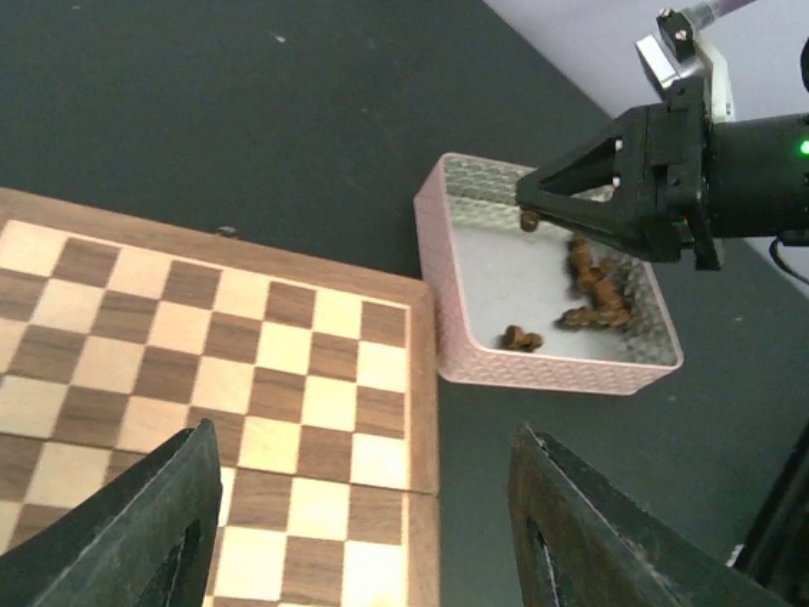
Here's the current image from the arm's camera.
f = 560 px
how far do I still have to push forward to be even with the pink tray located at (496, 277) 33.2 centimetres
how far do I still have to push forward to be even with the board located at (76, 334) 18.2 centimetres
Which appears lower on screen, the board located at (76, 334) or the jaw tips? The jaw tips
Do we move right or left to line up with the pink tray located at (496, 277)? Right
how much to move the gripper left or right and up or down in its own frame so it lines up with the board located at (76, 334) 15.8 centimetres left and 9.2 centimetres down
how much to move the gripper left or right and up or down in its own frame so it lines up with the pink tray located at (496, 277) 10.1 centimetres right and 13.0 centimetres down
